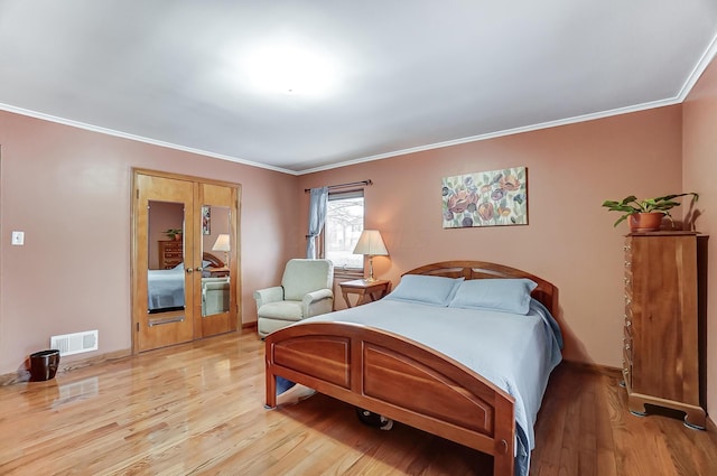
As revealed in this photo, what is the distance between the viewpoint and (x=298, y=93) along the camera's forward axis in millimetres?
2678

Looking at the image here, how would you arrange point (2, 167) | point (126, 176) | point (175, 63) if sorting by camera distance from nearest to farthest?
point (175, 63)
point (2, 167)
point (126, 176)

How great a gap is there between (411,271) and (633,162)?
2.40 meters

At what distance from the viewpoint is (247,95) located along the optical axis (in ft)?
8.93

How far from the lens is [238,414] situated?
2.43 meters

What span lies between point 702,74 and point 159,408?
4.50 metres

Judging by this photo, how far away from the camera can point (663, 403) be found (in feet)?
7.64

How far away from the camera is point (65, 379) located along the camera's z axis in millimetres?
3109

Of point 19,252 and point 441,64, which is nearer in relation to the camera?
point 441,64

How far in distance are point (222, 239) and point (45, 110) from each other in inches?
84.4

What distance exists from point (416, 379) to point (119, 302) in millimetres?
3378

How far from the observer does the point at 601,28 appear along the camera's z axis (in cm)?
189

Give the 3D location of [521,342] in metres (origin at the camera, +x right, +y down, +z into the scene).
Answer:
(1.06, 0.68, 2.23)

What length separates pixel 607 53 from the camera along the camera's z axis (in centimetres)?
214

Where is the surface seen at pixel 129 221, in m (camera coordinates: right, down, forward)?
(-2.51, -0.18, 3.75)

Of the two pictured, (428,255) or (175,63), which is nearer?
(175,63)

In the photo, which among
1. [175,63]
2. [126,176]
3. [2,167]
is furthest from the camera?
[126,176]

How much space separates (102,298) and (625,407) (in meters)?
4.77

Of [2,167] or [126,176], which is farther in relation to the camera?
[126,176]

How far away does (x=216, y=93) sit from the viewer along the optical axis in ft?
8.81

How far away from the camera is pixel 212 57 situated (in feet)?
7.07

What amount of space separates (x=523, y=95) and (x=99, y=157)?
161 inches

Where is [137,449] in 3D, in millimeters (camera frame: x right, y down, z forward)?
(-1309, 1253, 2025)
